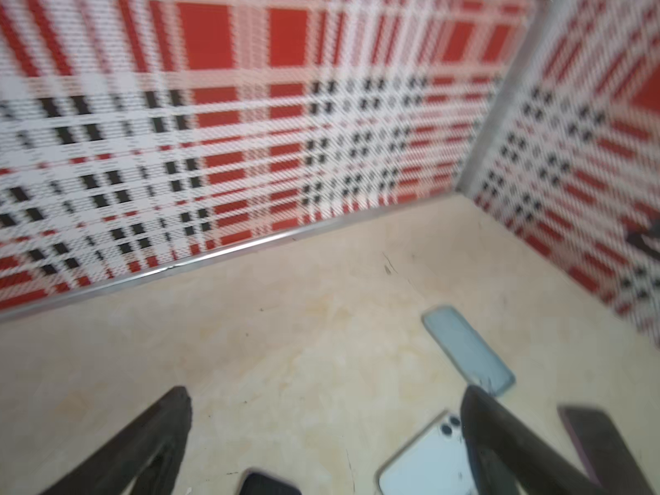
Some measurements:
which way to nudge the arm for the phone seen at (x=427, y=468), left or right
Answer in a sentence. To bring the tool in line with the phone seen at (x=427, y=468), nudge it right.
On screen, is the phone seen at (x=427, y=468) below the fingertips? Yes.
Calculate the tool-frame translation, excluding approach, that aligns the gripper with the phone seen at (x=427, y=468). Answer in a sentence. The alignment correction needed for the phone seen at (x=427, y=468) in gripper coordinates is 131 mm to the right and 303 mm down.
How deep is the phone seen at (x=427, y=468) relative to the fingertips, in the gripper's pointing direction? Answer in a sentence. To be level with the phone seen at (x=427, y=468), the gripper must still advance 132 mm.
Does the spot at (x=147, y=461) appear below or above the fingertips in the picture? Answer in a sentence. The spot at (x=147, y=461) appears below the fingertips in the picture.
